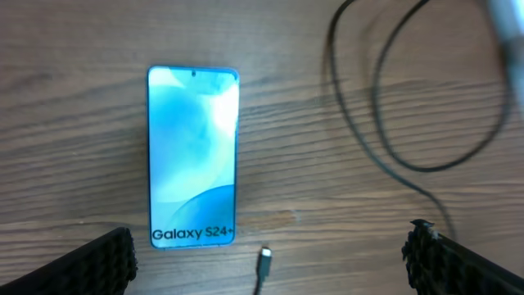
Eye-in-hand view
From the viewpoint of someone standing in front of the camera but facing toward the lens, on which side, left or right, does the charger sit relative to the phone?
left
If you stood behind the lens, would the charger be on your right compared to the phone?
yes
